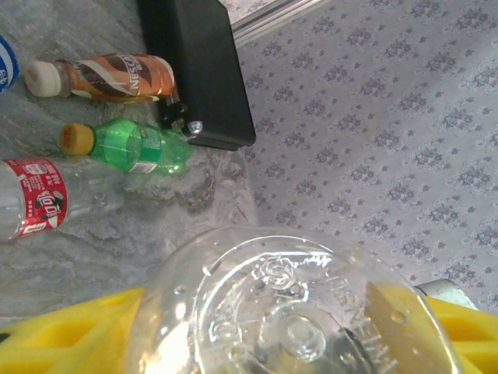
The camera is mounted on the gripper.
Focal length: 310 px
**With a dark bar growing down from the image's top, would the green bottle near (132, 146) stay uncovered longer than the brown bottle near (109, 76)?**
yes

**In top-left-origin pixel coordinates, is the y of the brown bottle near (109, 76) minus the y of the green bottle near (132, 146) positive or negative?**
negative

